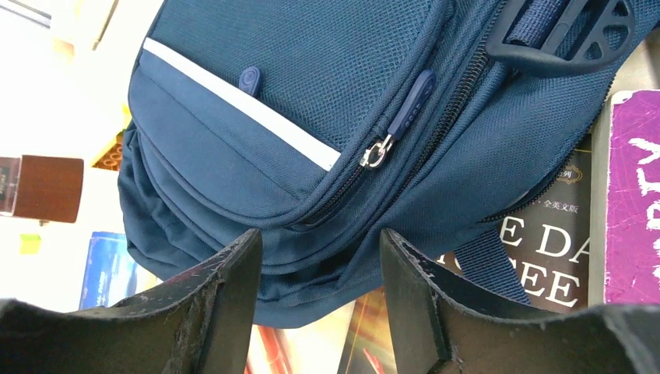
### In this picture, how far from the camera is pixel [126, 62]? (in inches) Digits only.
17.4

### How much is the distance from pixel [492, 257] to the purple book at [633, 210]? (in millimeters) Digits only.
56

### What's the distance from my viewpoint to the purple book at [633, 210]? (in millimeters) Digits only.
114

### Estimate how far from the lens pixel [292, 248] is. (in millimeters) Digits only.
162

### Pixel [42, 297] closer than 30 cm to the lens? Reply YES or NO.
NO

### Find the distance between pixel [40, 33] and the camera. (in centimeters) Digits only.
68.1

